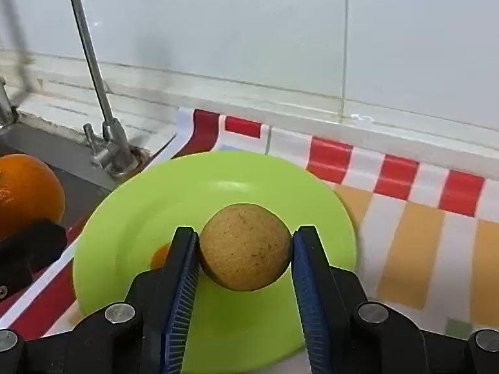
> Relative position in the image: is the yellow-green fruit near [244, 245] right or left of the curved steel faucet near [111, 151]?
Right
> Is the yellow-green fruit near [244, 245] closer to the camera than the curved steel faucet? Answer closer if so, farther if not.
Closer
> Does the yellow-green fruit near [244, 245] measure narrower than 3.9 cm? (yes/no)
Yes
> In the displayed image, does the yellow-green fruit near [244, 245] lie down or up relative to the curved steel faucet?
Down
